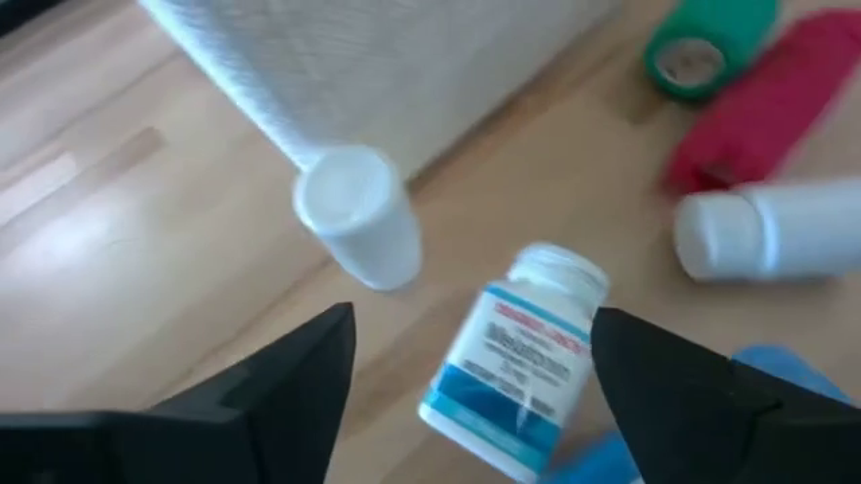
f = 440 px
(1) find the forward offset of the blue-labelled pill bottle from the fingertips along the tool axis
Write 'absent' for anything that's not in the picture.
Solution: 4 centimeters.
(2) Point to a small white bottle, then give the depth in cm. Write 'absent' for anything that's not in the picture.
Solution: (357,215), 15 centimeters
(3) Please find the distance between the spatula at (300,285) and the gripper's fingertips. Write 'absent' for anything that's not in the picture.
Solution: absent
